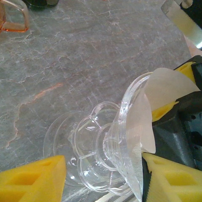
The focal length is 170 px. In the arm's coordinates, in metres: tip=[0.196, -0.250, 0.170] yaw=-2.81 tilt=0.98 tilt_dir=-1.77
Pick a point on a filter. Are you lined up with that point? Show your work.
Filter: pixel (168, 86)
Going straight down, the gripper lands at: (30, 161)
Offset right in the image ≈ 0.057 m
Offset up in the image ≈ 0.058 m
Image right, in the arm's axes = (cos(yaw), sin(yaw)) = (cos(-2.81), sin(-2.81)) = (-0.946, -0.326)
Image up, in the arm's axes = (-sin(yaw), cos(yaw)) = (0.326, -0.946)
Move = offset right * image right + offset up * image up = 0.057 * (-0.946, -0.326) + 0.058 * (0.326, -0.946) = (-0.035, -0.073) m
New position = tip + move = (0.196, -0.250) + (-0.035, -0.073) = (0.161, -0.323) m
Length of the move = sqrt((-0.035)^2 + (-0.073)^2) = 0.081 m
Lined up (within 0.02 m)? 0.081 >= 0.02, so no
